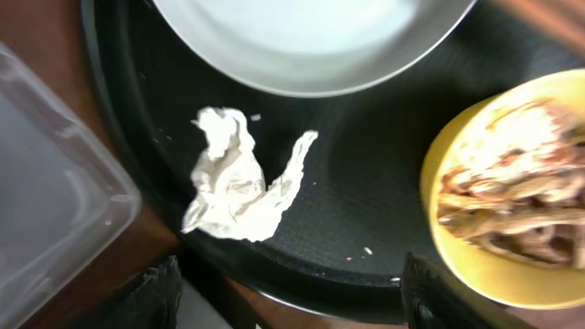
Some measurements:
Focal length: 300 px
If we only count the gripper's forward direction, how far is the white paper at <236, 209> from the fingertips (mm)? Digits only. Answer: 61
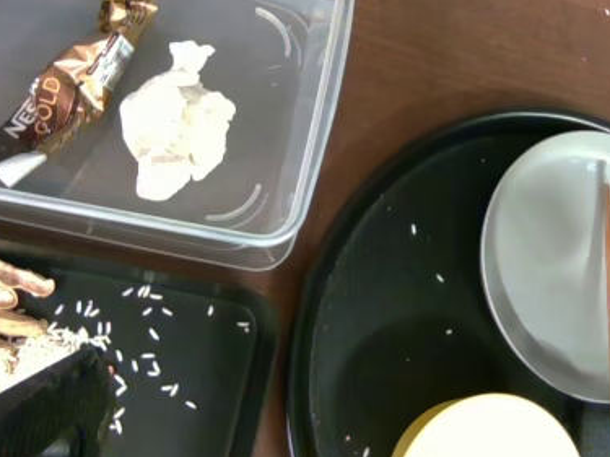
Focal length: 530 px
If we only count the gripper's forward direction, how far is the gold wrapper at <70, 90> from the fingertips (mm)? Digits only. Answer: 216
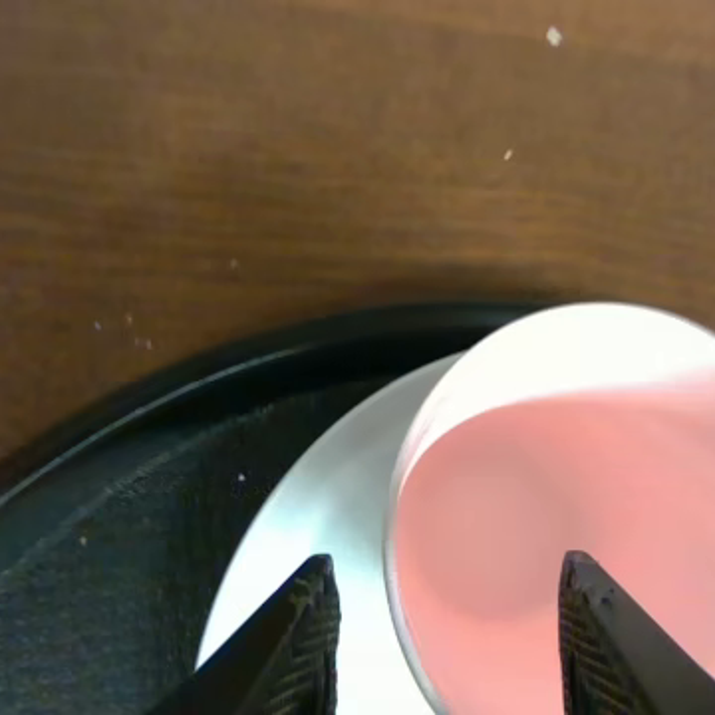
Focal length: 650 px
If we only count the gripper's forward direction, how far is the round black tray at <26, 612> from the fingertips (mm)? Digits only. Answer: 43
